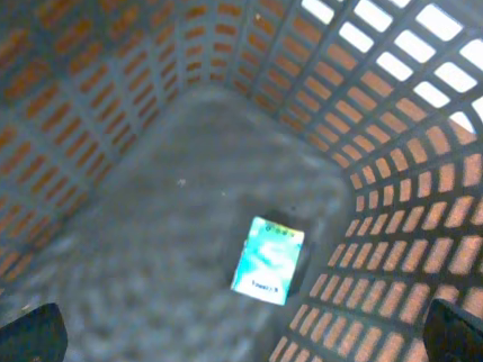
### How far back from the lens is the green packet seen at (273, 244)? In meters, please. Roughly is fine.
0.36 meters

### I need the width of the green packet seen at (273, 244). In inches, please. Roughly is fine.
2 inches

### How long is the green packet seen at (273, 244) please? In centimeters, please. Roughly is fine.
7 centimeters

